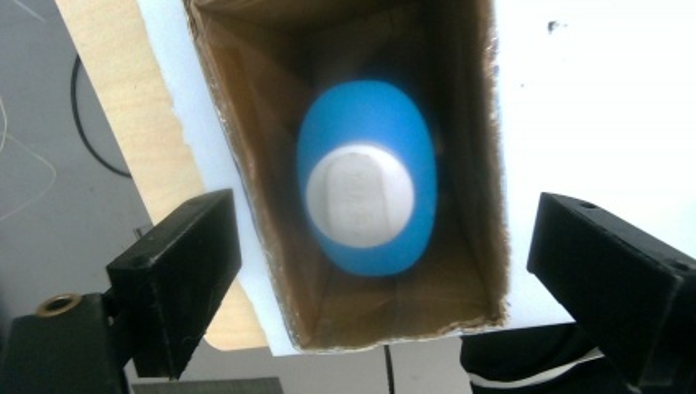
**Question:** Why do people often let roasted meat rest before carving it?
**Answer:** Resting lets the juices settle back through the meat, so less is lost when it is cut.

**Question:** Determine the distance from the blue bottle at (366, 191) to the surface at (286, 245).
**Answer:** Somewhere around 7.5 cm.

**Question:** What's the z-distance of the surface at (114, 237) from the camera?
**Answer:** Estimated at 117.9 cm.

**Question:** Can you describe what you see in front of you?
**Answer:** I'm looking down into an open brown cardboard box with a rounded blue object with a white circular part inside it. My black gripper jaws are on either side, and there are white and light wooden surfaces around the box, with a grey floor beyond.

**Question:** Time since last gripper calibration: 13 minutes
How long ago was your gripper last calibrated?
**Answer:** My gripper was last calibrated 13 minutes ago.

**Question:** How far away does the blue bottle at (366, 191) sit from the point where this was shot?
**Answer:** Close to 9.9 cm.

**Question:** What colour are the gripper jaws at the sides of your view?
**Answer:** Black

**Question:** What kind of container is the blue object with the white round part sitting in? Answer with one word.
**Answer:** Box

